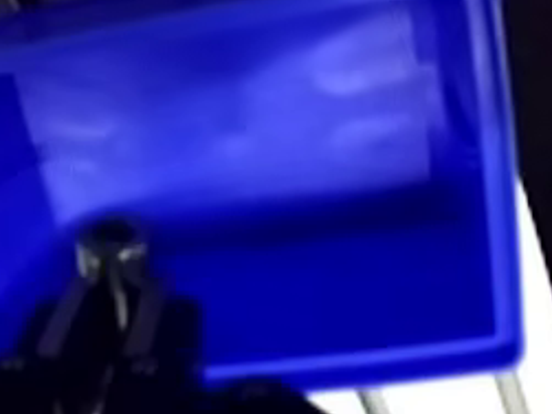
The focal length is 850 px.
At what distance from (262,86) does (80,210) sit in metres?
0.076

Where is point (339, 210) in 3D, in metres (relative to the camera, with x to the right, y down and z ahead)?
(0.021, 0.001, 0.275)

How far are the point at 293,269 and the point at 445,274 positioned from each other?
0.156ft

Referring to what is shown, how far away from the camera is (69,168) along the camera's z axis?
0.276m

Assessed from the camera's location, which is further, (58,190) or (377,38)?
(58,190)

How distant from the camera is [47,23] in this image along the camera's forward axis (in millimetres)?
209

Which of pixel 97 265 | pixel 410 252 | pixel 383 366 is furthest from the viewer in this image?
pixel 410 252

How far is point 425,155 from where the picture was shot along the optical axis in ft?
0.872

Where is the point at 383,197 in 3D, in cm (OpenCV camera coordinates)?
(3.5, -0.3, 27.2)

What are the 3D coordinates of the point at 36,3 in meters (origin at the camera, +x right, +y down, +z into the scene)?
(-0.077, -0.066, 0.260)

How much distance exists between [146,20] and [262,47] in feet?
0.256

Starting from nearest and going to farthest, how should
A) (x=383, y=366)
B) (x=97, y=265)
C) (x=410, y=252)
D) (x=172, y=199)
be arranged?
(x=97, y=265) → (x=383, y=366) → (x=410, y=252) → (x=172, y=199)

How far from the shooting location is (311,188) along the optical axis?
27.3cm

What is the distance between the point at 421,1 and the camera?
0.244m

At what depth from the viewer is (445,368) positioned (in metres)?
0.213

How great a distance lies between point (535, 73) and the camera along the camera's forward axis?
3.624ft

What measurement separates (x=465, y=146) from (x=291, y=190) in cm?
6.3

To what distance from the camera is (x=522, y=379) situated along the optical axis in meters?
0.300

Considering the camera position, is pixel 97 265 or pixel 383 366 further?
pixel 383 366

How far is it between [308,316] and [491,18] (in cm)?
10.2

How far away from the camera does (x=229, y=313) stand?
24.6 cm

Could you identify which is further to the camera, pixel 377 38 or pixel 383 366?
pixel 377 38

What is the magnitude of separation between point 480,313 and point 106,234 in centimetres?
10.6
